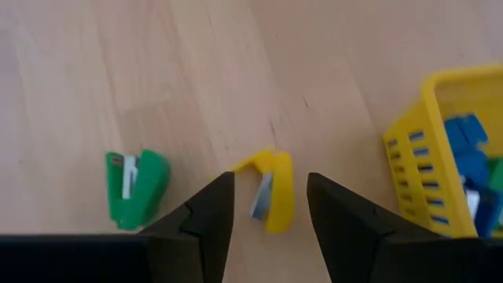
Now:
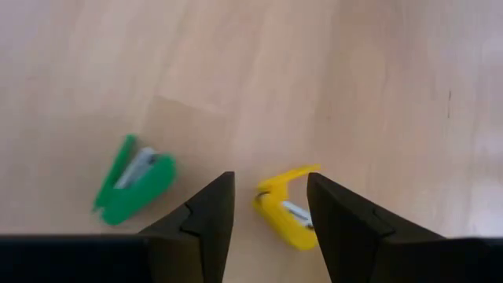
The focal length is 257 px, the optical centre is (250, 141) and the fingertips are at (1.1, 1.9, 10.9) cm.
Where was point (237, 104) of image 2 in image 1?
[188, 82]
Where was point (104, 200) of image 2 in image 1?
[117, 212]
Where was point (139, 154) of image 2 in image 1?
[126, 163]
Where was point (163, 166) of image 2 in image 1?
[151, 163]
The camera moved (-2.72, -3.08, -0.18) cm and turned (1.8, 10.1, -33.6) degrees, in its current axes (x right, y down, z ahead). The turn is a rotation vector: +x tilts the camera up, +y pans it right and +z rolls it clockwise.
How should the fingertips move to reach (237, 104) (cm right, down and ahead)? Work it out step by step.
In image 1: (188, 82)
Lens distortion: small
Without the rotation = (188, 82) rotated by (-1.8, -10.1, 33.6) degrees = (184, 49)
Shift in y = 49 - 104 = -55 px
Pixels from centre = 49 - 141 = -92 px
Depth = (focal length * move down - pixels from centre * move ahead) / shift = (257 * (-3.08) - (-92) * (-0.18)) / (-55) = (-791.56 - 16.56) / (-55) = -808.12 / (-55) = 14.7 cm
Right of the camera = (x - centre x) * depth / focal length = (237 - 250) * 14.7 / 257 = -0.7 cm
Down from the camera = (y - centre y) * depth / focal length = (104 - 141) * 14.7 / 257 = -2.1 cm
Offset = (right, down, depth) - fingertips = (-0.7, -2.1, 14.7) - (1.1, 1.9, 10.9) = (-1.8, -4.0, 3.8) cm
Would the fingertips close on that exact spot? no
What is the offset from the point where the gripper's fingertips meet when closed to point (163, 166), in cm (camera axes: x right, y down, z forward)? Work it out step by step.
In image 1: (151, 163)
Lens distortion: small
Without the rotation = (151, 163) rotated by (-1.8, -10.1, 33.6) degrees = (100, 96)
Shift in y = 96 - 166 = -70 px
Pixels from centre = 96 - 141 = -45 px
Depth = (focal length * move down - pixels from centre * move ahead) / shift = (257 * (-3.08) - (-45) * (-0.18)) / (-70) = (-791.56 - 8.1) / (-70) = -799.66 / (-70) = 11.4 cm
Right of the camera = (x - centre x) * depth / focal length = (163 - 250) * 11.4 / 257 = -3.9 cm
Down from the camera = (y - centre y) * depth / focal length = (166 - 141) * 11.4 / 257 = 1.1 cm
Offset = (right, down, depth) - fingertips = (-3.9, 1.1, 11.4) - (1.1, 1.9, 10.9) = (-5.0, -0.8, 0.5) cm
Would the fingertips close on that exact spot? maybe
